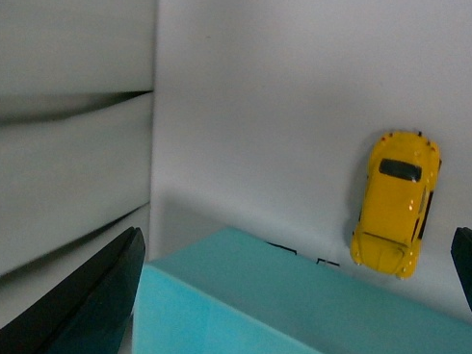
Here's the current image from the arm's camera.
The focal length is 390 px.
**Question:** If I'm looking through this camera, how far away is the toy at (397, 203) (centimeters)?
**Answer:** 24.1 cm

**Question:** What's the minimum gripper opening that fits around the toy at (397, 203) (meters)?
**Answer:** 0.042 m

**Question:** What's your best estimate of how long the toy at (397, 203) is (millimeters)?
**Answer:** 100 mm

